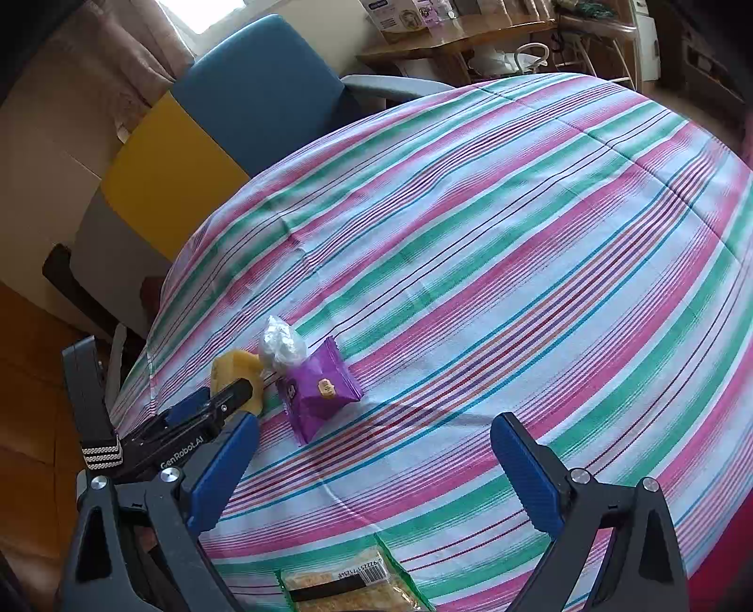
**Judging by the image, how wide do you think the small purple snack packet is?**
I'd say 55 mm.

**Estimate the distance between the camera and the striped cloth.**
Maybe 181 mm.

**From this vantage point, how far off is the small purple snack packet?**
186 mm or so.

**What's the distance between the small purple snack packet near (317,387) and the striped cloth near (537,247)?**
It's about 184 mm.

